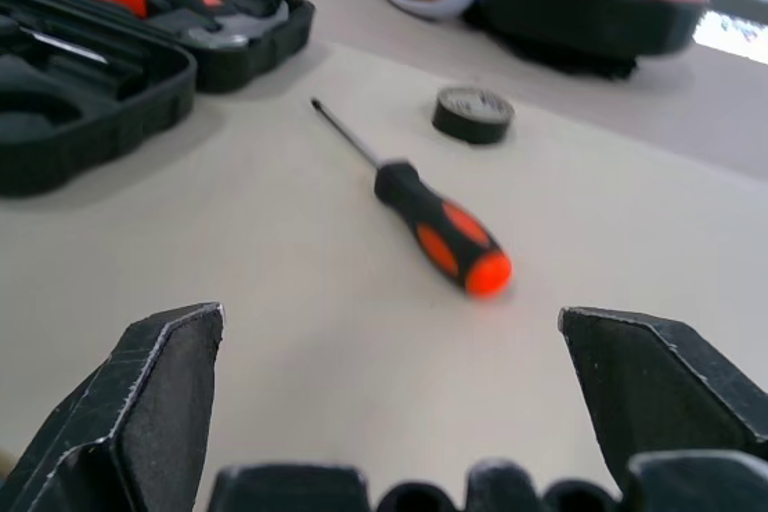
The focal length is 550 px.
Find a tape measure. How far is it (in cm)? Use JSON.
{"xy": [472, 115], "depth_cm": 34.1}
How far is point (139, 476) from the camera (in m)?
0.06
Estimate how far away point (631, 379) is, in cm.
8.1
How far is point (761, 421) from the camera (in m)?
0.06
